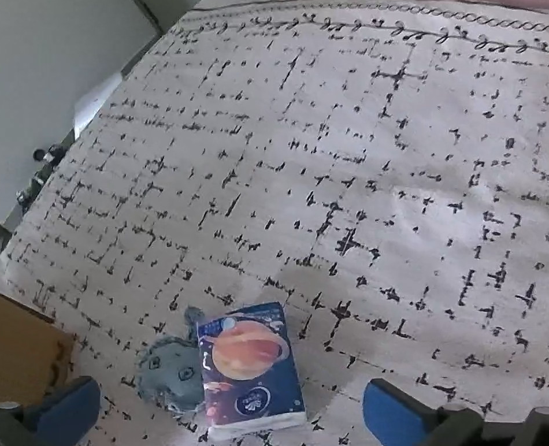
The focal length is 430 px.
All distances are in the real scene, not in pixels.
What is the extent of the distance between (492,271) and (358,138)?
0.139 m

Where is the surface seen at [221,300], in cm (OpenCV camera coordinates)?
(-3.5, 5.1, 28.4)

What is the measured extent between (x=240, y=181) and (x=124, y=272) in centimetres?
11.8

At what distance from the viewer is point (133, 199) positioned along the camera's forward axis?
0.377 meters

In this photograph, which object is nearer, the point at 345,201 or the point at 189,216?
the point at 345,201

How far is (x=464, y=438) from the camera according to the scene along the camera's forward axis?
0.232ft

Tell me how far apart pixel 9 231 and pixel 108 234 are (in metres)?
1.162

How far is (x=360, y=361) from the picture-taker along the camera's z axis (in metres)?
0.219

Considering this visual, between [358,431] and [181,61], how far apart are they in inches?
16.48

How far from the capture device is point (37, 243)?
1.310ft

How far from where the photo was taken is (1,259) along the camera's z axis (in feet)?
1.355

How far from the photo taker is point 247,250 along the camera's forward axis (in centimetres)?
29.6

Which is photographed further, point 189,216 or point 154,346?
point 189,216

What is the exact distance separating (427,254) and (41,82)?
136.8cm

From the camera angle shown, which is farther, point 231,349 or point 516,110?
point 516,110

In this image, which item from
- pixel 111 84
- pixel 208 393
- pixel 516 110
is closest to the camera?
pixel 208 393

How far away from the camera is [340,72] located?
34.6 centimetres

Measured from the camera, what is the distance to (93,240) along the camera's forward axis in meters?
0.369

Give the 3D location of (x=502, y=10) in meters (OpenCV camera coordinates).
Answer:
(0.208, -0.197, 0.317)

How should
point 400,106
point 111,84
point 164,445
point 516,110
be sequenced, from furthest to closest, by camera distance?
point 111,84 → point 400,106 → point 516,110 → point 164,445

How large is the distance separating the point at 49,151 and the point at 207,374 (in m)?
1.232

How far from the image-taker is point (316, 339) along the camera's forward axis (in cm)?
24.1

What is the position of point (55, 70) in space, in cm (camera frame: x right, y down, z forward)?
(-70.2, -52.8, 123.2)
